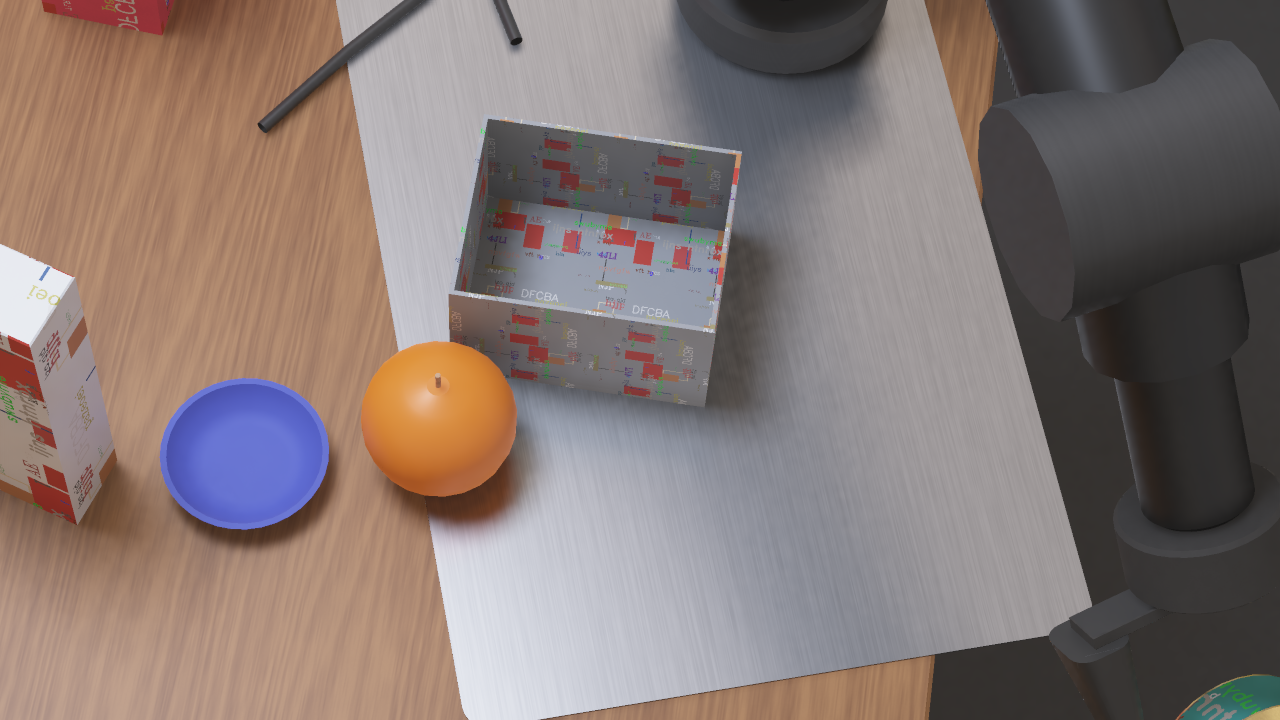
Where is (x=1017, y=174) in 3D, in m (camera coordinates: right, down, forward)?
(0.139, -0.069, 1.202)

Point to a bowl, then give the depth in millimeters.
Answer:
[244,453], 1525 millimeters

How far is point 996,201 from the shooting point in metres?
1.234

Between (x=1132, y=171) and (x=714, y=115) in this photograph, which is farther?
(x=714, y=115)

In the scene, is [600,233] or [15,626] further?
[600,233]

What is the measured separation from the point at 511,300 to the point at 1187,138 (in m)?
0.405

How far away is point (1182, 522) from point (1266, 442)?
1.035 meters

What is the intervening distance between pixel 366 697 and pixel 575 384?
184 mm

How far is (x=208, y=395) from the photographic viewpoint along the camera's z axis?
1527 millimetres

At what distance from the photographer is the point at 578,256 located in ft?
5.189

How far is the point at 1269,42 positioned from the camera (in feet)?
7.985

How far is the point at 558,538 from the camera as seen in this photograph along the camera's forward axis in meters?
1.514

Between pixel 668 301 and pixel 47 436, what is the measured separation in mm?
315

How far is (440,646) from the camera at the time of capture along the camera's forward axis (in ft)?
4.883

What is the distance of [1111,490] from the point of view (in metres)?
2.254

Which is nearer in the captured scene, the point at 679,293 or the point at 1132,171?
the point at 1132,171

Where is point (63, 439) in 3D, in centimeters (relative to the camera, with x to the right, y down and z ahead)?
(-25.5, 3.5, 144.0)

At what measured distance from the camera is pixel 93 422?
1.469 metres
